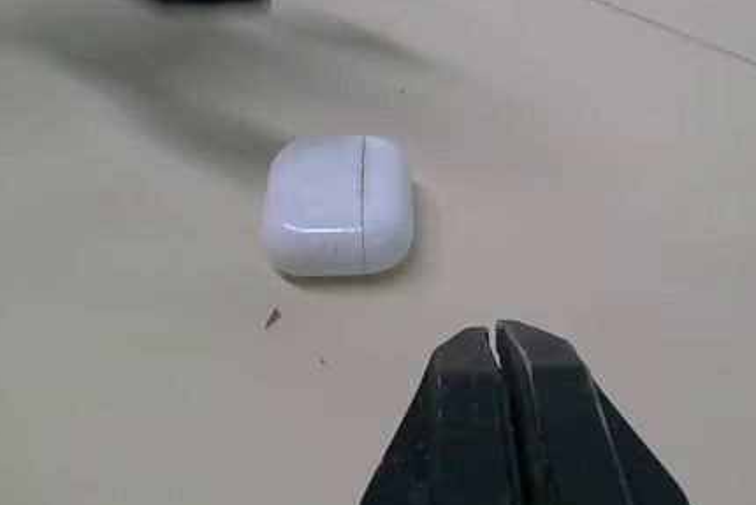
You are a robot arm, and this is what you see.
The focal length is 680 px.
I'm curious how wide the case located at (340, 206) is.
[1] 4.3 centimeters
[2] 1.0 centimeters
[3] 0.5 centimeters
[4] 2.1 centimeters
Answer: 1
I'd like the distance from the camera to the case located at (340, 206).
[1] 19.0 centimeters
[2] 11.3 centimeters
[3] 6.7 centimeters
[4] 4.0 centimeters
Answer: 1
